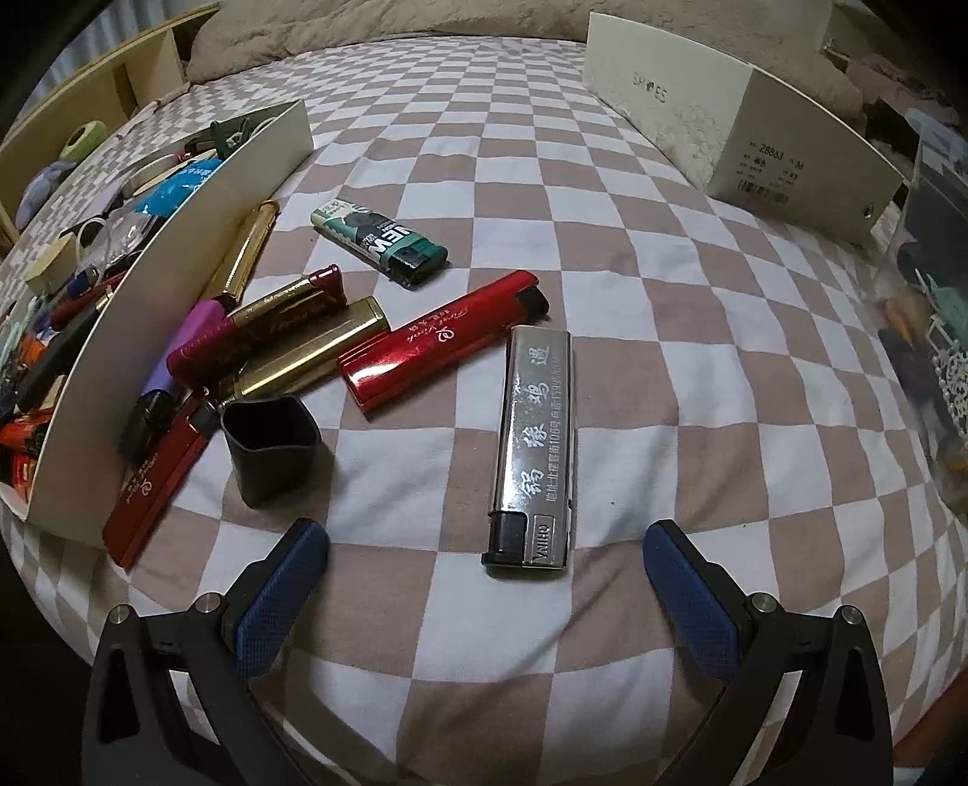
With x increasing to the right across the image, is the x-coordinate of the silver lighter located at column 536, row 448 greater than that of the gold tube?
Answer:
Yes.
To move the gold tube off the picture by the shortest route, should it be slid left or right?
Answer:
Left.
